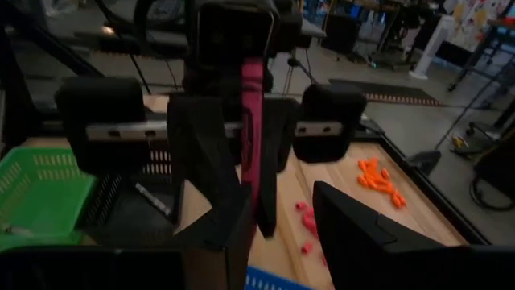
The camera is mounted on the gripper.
Please estimate the fingertips' distance from the green tray near <45, 185>.
a: 353 cm
b: 42 cm
c: 174 cm
d: 86 cm
b

